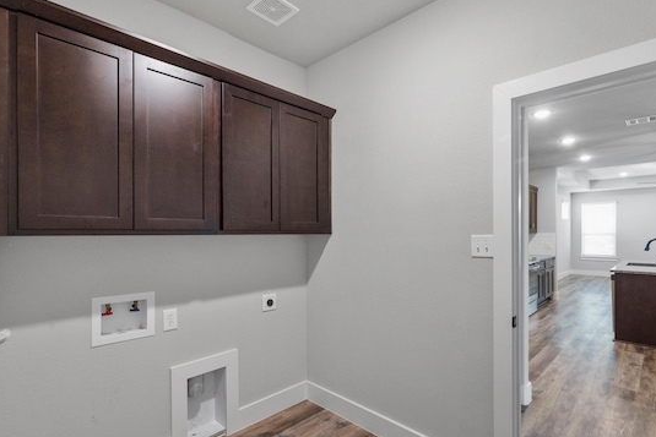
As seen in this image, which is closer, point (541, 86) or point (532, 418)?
point (541, 86)

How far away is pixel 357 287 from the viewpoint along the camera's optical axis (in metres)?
2.44

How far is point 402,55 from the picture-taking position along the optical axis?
217 cm

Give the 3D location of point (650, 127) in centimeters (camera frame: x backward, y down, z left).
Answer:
(-405, -110, -392)

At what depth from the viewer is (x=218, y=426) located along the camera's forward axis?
2.31 metres

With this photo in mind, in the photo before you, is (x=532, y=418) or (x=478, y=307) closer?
(x=478, y=307)

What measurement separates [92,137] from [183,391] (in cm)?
148

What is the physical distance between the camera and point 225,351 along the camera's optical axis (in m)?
2.32

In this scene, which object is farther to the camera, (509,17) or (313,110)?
(313,110)

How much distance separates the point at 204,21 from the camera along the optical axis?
2315mm

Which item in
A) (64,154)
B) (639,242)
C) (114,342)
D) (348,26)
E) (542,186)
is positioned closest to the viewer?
(64,154)

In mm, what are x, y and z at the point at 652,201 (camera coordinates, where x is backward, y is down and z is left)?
(-8553, -441, -8399)

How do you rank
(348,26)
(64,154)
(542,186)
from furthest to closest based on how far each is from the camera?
(542,186), (348,26), (64,154)

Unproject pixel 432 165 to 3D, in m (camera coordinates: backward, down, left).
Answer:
(-2.01, -0.30, -0.61)

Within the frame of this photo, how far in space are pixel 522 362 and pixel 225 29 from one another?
10.6ft

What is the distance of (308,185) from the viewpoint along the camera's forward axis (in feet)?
8.15

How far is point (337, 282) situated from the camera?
2.57m

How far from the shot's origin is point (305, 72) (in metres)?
2.89

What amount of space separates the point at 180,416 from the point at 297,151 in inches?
70.6

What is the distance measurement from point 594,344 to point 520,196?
352 centimetres

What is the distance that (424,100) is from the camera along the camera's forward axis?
2.05 m

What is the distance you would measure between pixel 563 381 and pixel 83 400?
3636 millimetres

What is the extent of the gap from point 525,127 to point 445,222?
71cm
